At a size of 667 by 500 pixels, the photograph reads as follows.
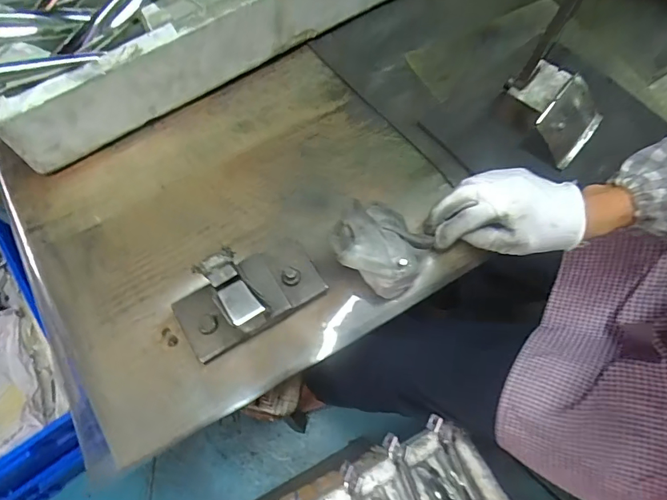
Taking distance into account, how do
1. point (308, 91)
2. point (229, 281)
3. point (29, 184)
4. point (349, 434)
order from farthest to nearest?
point (349, 434) > point (308, 91) > point (29, 184) > point (229, 281)

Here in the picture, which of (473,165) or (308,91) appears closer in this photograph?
(473,165)

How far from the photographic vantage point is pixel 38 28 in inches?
17.11

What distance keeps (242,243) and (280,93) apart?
0.657 feet

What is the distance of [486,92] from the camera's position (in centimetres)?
53.0

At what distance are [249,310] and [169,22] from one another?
0.989 ft

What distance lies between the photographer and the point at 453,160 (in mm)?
494

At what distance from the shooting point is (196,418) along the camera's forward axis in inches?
14.96

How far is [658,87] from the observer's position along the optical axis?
0.556 m

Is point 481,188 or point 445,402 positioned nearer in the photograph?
point 481,188

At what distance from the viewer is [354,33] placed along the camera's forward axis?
562 mm

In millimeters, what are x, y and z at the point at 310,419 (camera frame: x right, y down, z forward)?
(-59, 429, 1134)

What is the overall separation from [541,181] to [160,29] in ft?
1.319

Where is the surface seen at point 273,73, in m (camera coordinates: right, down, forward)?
(-0.073, -0.211, 0.535)

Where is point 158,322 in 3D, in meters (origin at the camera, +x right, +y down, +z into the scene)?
(-0.164, 0.068, 0.408)

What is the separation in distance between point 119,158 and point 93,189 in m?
0.046

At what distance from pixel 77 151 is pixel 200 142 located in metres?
0.129

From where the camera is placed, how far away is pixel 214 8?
1.495ft

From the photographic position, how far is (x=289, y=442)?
112.1cm

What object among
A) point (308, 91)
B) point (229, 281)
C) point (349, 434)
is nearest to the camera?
point (229, 281)

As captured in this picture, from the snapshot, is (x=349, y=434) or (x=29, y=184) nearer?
(x=29, y=184)

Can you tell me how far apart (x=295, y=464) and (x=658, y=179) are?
982 millimetres

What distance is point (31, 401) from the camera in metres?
0.769
